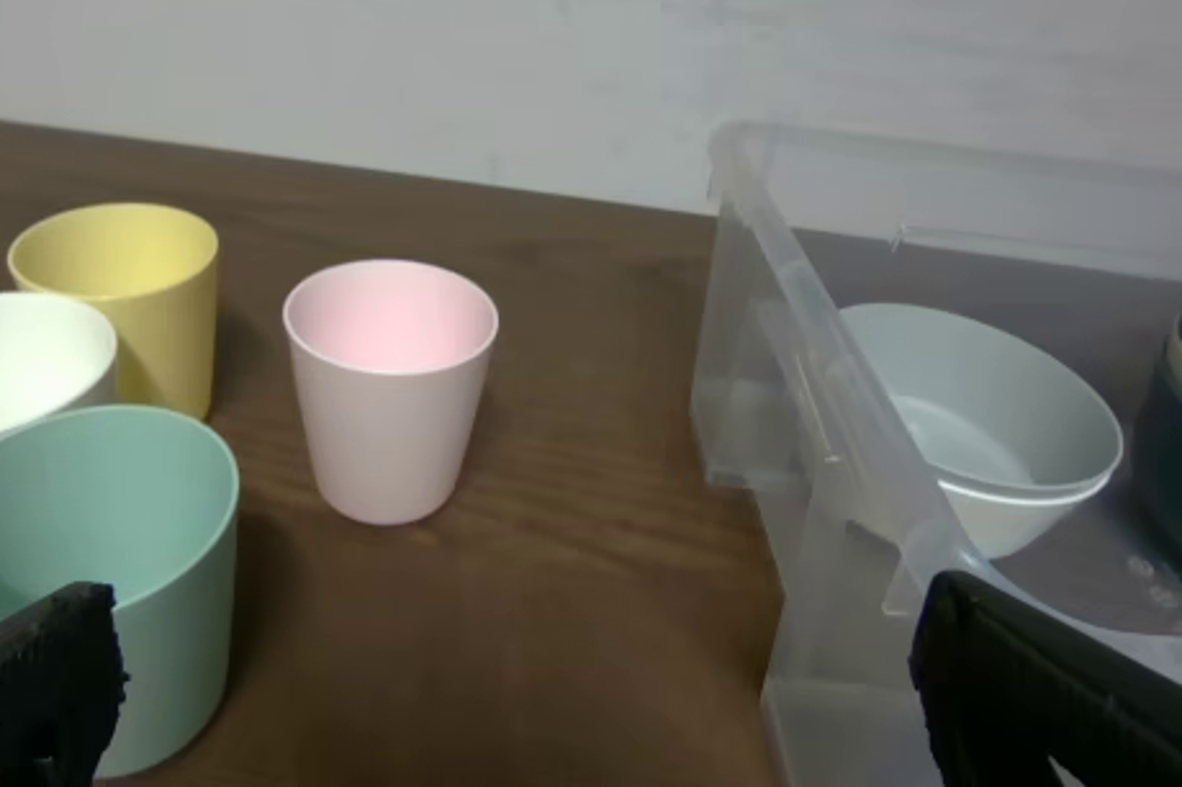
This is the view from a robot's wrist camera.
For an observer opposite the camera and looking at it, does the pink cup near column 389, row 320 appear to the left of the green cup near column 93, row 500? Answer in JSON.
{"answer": "yes"}
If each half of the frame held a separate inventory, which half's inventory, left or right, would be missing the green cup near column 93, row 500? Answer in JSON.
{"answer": "right"}
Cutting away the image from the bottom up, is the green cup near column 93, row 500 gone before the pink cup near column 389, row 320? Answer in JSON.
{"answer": "yes"}
